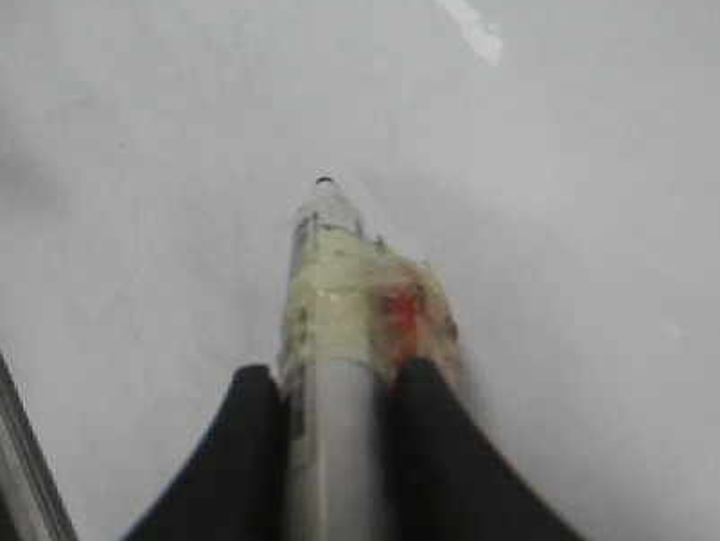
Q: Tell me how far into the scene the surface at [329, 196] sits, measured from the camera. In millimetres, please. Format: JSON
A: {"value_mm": 216}
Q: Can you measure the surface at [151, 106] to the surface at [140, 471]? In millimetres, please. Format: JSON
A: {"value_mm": 105}
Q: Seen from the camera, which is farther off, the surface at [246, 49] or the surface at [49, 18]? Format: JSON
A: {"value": "surface at [49, 18]"}
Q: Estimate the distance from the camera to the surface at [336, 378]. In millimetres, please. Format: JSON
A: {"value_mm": 107}
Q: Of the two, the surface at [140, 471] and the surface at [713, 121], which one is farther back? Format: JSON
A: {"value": "surface at [140, 471]"}
